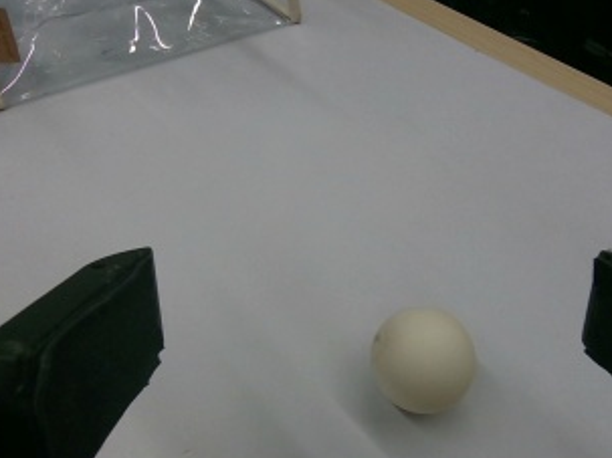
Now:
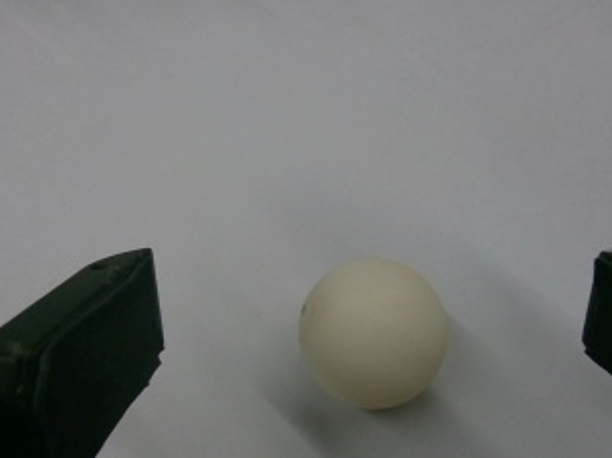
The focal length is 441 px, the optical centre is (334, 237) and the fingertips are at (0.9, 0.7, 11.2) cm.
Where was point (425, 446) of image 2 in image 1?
[455, 446]
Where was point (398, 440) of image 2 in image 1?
[434, 442]
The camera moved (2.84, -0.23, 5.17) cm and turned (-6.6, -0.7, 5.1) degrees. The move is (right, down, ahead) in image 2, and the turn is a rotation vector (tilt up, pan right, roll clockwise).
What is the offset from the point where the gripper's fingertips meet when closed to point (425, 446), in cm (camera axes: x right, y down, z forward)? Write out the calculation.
Match in image 1: (455, 446)
Lens distortion: small
Corrected for the turn = (455, 446) rotated by (6.6, 0.7, -5.1) degrees = (470, 376)
Shift in y = 376 - 446 = -70 px
Pixels from centre = 376 - 237 = 139 px
Depth = (focal length × move down - pixels from centre × move ahead) / shift = (441 × (-0.23) - 139 × 5.17) / (-70) = (-101.43 - 718.63) / (-70) = -820.06 / (-70) = 11.7 cm
Right of the camera = (x - centre x) × depth / focal length = (425 - 334) × 11.7 / 441 = 2.4 cm
Down from the camera = (y - centre y) × depth / focal length = (446 - 237) × 11.7 / 441 = 5.5 cm
Offset = (right, down, depth) - fingertips = (2.4, 5.5, 11.7) - (0.9, 0.7, 11.2) = (1.5, 4.8, 0.5) cm
Is that point where the fingertips would close? no
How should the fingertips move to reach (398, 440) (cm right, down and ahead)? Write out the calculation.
Match in image 1: (434, 442)
Lens distortion: small
Corrected for the turn = (434, 442) rotated by (6.6, 0.7, -5.1) degrees = (450, 374)
Shift in y = 374 - 440 = -66 px
Pixels from centre = 374 - 237 = 137 px
Depth = (focal length × move down - pixels from centre × move ahead) / shift = (441 × (-0.23) - 137 × 5.17) / (-66) = (-101.43 - 708.29) / (-66) = -809.72 / (-66) = 12.3 cm
Right of the camera = (x - centre x) × depth / focal length = (398 - 334) × 12.3 / 441 = 1.8 cm
Down from the camera = (y - centre y) × depth / focal length = (440 - 237) × 12.3 / 441 = 5.7 cm
Offset = (right, down, depth) - fingertips = (1.8, 5.7, 12.3) - (0.9, 0.7, 11.2) = (0.9, 5.0, 1.1) cm
Is that point where the fingertips would close? no
